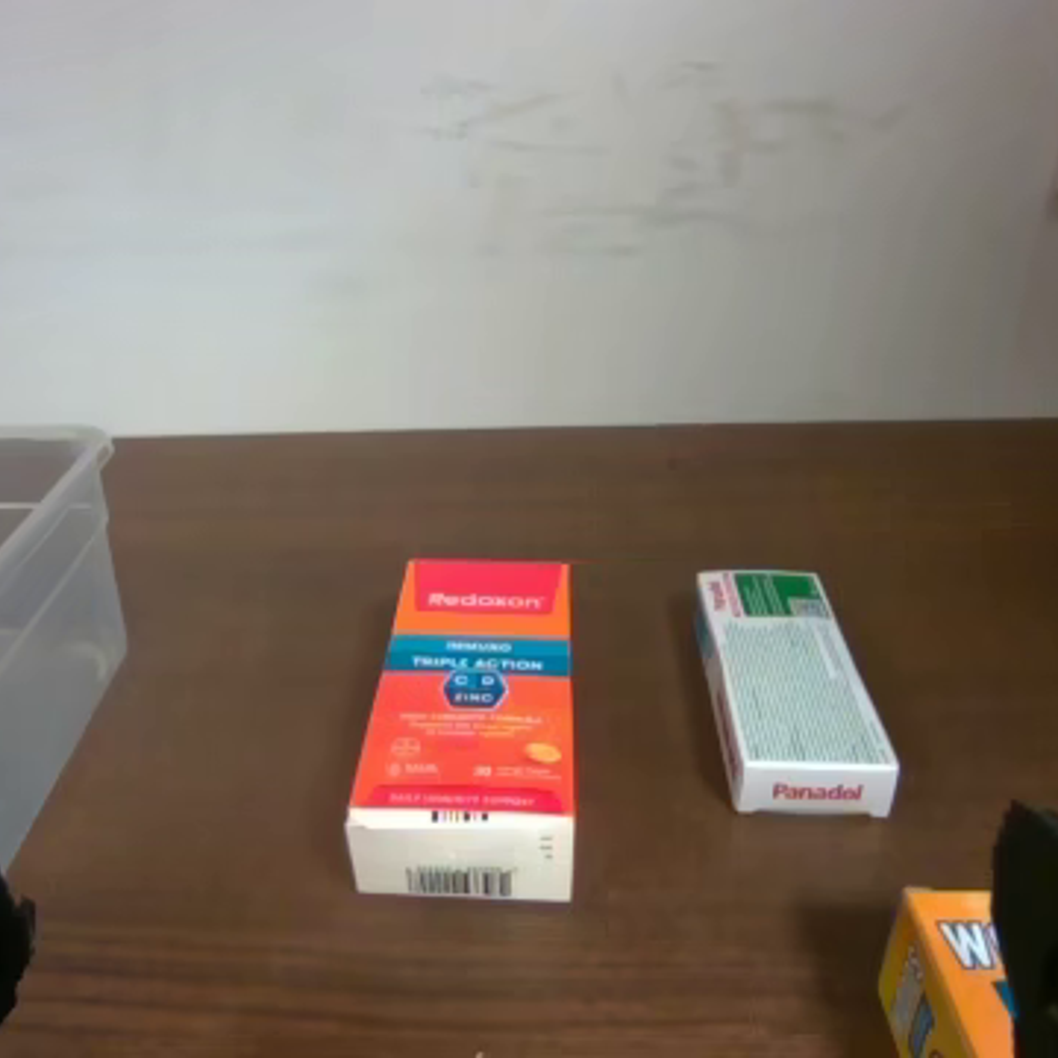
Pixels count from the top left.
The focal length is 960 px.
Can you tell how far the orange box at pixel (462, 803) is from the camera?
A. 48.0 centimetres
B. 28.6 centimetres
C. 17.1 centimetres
B
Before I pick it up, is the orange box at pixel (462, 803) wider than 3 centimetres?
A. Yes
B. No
A
